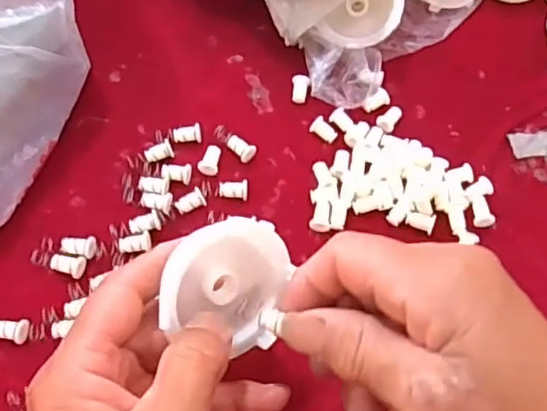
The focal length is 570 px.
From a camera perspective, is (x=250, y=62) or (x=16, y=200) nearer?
(x=16, y=200)

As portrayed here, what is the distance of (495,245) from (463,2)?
0.19 metres

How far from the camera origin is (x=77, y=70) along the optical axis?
33.7cm

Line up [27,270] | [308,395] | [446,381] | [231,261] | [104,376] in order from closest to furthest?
[446,381], [104,376], [231,261], [308,395], [27,270]

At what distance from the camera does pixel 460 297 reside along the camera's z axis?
18.2 centimetres

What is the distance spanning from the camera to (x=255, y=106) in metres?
0.36

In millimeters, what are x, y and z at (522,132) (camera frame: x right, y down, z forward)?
(157, -46, 350)

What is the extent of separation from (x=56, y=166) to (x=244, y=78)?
0.13 meters

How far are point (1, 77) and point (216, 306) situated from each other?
0.17 meters

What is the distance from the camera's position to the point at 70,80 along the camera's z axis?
1.095 feet

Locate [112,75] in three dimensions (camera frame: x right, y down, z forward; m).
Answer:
(-0.103, -0.084, 0.366)

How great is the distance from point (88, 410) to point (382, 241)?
0.11 metres

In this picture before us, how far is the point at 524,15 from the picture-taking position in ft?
1.31

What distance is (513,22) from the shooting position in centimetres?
39.6

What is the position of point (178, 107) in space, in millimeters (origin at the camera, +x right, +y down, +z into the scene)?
(-60, -62, 359)

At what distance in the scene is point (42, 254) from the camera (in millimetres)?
308

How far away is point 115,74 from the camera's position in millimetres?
367

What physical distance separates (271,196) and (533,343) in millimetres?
179

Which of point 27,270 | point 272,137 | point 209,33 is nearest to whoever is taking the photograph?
point 27,270

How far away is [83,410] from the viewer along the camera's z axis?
19.0 centimetres

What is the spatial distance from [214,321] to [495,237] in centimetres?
17.9

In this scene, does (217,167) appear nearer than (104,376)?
No

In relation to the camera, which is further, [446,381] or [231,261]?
[231,261]
